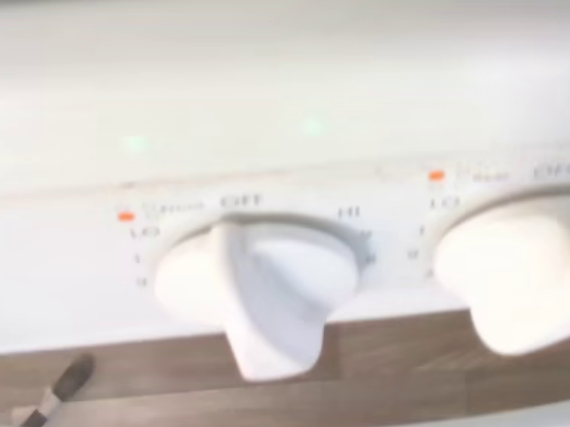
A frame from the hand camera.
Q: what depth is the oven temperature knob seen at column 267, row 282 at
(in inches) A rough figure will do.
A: 8 inches.
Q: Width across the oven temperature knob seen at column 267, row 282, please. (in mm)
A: 30 millimetres.
